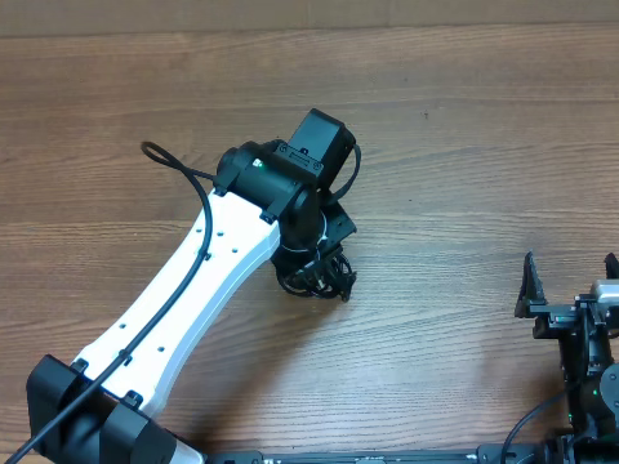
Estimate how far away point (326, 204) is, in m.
0.673
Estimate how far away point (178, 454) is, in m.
0.595
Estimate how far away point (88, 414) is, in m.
0.453
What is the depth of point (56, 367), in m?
0.407
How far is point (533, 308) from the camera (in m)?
0.693
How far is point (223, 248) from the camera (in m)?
0.460
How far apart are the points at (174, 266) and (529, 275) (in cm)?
45.4
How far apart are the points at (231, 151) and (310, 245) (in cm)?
15.4
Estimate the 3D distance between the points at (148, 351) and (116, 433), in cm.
5.8
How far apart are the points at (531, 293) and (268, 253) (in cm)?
36.0
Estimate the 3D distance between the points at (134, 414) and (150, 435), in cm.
2.0
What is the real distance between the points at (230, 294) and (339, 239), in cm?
20.1
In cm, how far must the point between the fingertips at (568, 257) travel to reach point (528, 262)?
5.3
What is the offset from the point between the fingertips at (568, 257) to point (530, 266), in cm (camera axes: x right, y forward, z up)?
-5.2, -1.5, -1.1
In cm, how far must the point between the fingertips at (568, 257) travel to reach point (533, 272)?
5.9
